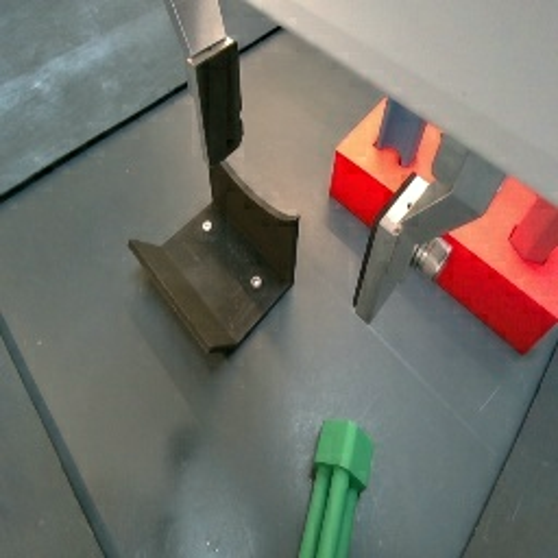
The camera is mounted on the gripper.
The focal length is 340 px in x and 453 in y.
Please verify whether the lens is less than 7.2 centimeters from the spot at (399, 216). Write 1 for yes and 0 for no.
0
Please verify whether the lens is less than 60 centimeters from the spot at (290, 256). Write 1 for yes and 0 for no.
1
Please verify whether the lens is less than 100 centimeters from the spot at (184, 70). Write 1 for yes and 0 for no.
1
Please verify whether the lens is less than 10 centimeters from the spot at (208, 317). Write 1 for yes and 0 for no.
0
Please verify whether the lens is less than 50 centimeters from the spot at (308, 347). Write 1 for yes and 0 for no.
1
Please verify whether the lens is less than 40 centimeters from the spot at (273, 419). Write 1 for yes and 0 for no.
1
